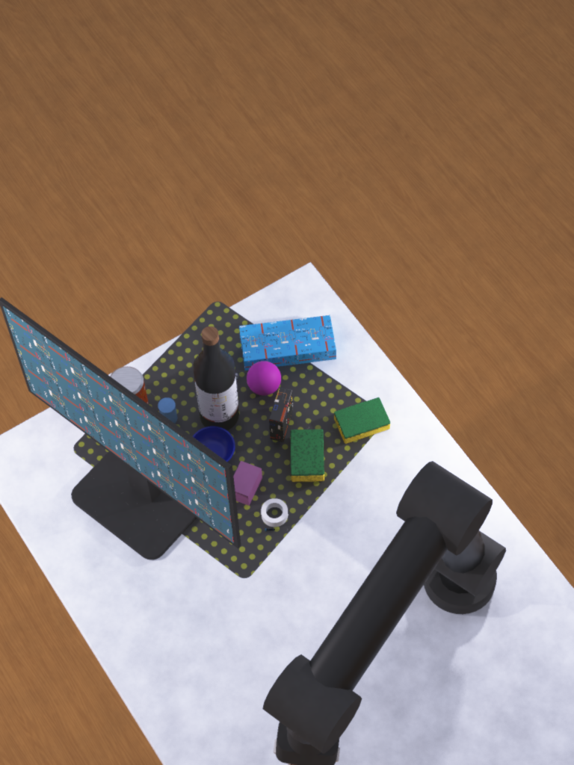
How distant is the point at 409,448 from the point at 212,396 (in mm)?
396

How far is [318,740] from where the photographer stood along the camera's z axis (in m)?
2.207

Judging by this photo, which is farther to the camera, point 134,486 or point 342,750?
point 134,486

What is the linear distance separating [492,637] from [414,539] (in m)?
0.553

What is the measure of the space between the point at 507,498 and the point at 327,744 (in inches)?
68.87

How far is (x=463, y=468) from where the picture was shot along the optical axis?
2.905 m

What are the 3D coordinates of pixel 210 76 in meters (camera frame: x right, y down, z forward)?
(-0.229, -0.915, 4.592)

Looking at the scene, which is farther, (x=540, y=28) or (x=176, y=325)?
(x=540, y=28)

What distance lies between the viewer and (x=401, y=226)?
4.309 m

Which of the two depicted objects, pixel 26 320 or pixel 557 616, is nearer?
pixel 26 320

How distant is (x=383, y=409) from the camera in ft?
9.646

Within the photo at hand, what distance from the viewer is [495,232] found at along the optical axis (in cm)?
429.3

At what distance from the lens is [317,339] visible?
118.42 inches

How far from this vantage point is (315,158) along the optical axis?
443.4 centimetres

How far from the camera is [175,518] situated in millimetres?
2853

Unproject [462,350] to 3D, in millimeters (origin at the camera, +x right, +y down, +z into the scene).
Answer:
(469, -87, 4107)

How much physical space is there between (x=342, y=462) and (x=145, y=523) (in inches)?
15.34
